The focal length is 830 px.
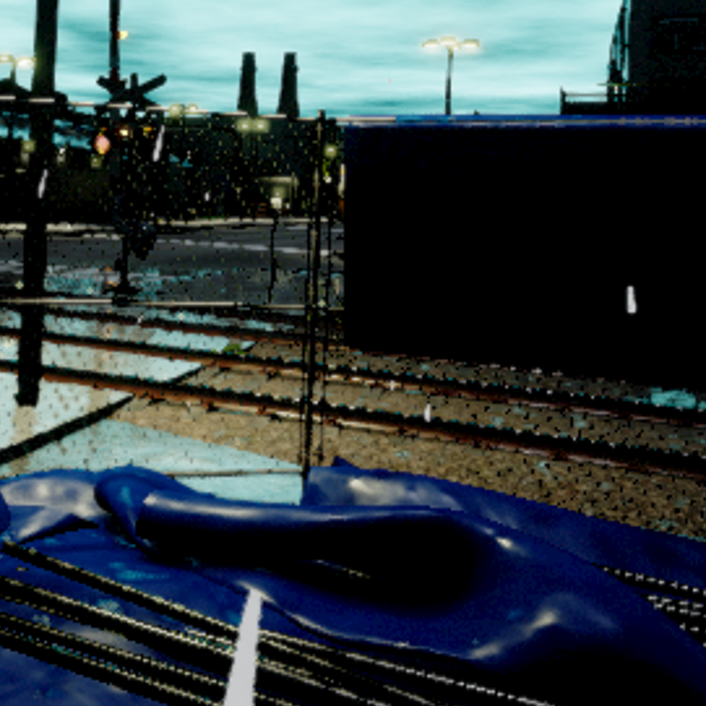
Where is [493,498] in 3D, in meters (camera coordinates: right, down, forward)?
(0.89, 0.94, 6.50)

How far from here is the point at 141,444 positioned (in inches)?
326

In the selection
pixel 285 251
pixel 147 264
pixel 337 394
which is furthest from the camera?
pixel 285 251

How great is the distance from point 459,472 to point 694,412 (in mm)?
3511

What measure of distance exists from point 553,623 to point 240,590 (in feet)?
5.43

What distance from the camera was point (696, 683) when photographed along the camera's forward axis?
456 centimetres

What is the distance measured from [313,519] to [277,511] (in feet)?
0.74

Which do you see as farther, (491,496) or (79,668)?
(491,496)

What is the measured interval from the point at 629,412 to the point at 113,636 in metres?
7.38

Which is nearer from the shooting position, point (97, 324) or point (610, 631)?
point (610, 631)

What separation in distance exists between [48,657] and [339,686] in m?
1.42

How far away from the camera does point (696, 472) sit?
8.44 metres

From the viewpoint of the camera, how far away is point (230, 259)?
34172 millimetres

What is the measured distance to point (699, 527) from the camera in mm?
7572

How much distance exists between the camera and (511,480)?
26.7ft

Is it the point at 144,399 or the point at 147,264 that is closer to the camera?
the point at 144,399

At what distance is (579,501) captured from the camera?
784 centimetres

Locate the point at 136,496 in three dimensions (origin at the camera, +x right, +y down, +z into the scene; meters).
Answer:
(-1.60, 1.00, 6.13)

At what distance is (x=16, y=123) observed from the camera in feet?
179

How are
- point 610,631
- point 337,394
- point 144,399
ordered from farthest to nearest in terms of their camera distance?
point 337,394
point 144,399
point 610,631

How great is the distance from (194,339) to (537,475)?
22.0ft

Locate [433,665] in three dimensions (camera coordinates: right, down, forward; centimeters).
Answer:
(33, 153, 487)

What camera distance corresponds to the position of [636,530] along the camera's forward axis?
6519mm
